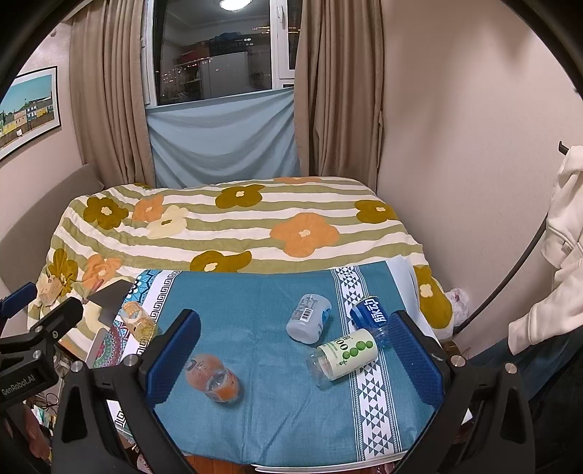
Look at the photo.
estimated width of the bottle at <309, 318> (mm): 58
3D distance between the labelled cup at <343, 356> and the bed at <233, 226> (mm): 805
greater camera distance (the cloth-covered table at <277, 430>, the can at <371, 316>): can
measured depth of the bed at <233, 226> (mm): 982
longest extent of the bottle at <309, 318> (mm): 90
